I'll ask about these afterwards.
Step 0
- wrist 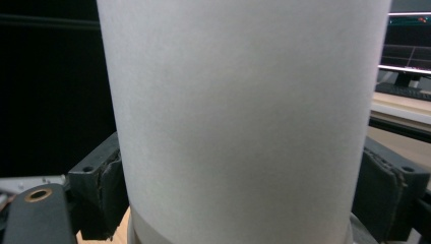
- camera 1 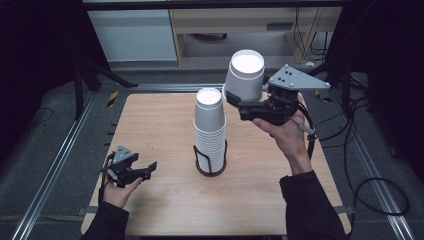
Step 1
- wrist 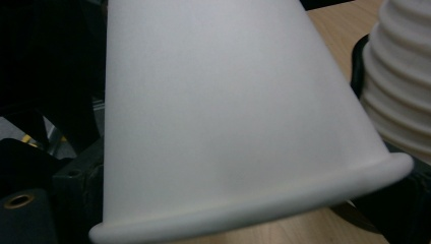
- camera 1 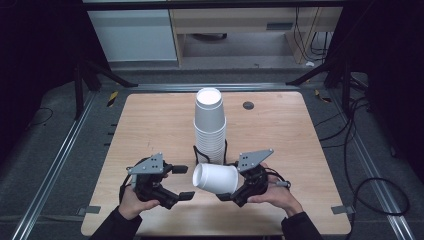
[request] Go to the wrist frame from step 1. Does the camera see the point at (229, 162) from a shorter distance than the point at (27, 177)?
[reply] Yes
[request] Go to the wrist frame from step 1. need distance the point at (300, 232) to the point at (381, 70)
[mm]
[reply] Roughly 143 mm
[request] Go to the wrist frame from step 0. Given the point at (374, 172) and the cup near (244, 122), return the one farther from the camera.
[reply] The point at (374, 172)
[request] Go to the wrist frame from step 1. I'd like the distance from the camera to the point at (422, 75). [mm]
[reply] Roughly 98 mm
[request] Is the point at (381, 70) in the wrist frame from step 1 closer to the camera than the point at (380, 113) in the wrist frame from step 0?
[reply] Yes
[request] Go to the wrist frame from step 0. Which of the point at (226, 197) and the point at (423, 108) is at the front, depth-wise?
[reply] The point at (226, 197)
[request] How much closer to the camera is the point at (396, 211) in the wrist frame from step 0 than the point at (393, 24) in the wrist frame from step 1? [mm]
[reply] 44 mm
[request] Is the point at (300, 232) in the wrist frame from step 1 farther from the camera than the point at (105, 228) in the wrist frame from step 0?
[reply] Yes
